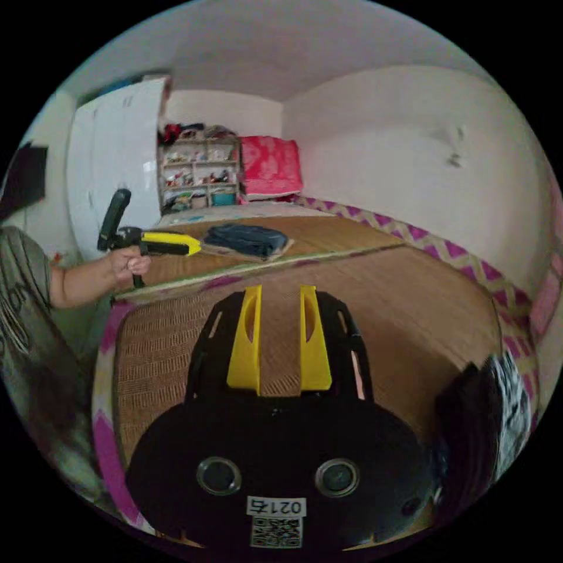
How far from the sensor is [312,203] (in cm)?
252.2

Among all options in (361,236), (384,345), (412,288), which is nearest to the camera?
(384,345)

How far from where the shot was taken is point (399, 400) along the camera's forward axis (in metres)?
0.270

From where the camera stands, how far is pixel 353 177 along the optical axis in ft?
5.858

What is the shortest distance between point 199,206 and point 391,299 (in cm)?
302.7

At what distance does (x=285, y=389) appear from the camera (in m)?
0.306

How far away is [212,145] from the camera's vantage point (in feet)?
6.627

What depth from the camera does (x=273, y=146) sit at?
2183mm

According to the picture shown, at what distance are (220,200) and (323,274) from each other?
105.56 inches

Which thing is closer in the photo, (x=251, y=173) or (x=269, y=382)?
(x=269, y=382)

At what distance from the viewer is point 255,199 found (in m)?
2.530

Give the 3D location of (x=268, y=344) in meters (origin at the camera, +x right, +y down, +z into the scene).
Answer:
(-0.042, 0.141, 0.397)

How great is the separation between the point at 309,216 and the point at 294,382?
1927mm

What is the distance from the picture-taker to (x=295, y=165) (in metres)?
2.426

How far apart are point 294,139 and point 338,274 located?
9.891 ft

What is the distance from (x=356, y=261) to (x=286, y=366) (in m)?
0.727

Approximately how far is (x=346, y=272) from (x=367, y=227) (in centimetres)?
127.6

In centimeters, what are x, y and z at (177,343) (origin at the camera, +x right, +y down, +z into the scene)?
(-27.7, 14.5, 36.7)

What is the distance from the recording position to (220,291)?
562mm

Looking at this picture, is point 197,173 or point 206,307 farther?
point 197,173

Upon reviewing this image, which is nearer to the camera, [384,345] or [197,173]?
[384,345]

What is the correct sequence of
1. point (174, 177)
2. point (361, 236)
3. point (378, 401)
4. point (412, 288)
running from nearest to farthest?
point (378, 401), point (412, 288), point (361, 236), point (174, 177)

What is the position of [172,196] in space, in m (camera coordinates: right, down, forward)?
(-1.901, -1.524, 2.209)
